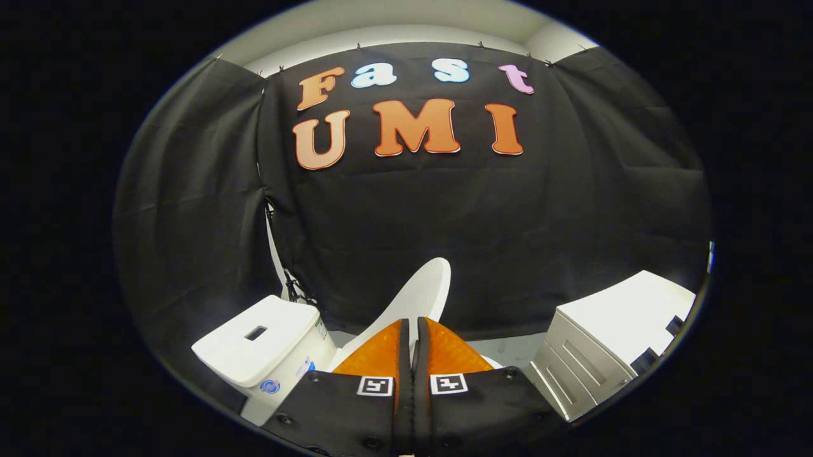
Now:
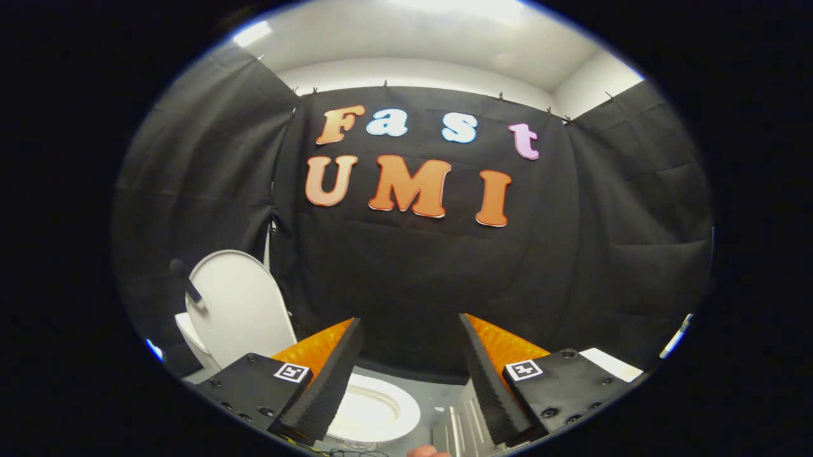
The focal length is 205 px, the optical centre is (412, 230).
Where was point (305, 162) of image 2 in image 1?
[289, 132]
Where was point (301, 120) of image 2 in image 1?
[274, 96]
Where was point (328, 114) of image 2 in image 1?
[303, 82]
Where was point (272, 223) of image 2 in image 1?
[268, 206]
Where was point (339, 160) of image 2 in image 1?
[329, 118]
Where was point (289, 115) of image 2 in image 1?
[259, 96]
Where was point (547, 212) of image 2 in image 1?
[556, 141]
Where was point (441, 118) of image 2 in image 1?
[429, 64]
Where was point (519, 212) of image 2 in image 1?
[532, 140]
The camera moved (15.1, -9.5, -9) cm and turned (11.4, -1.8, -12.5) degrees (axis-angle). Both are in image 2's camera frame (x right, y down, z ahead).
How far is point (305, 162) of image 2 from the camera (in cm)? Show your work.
Same point in image 1: (289, 132)
Lens distortion: too large to triangulate
Depth by eye ≈ 111.0 cm
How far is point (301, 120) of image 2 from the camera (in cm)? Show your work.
Same point in image 1: (274, 96)
Lens distortion: too large to triangulate
Depth by eye ≈ 108.5 cm
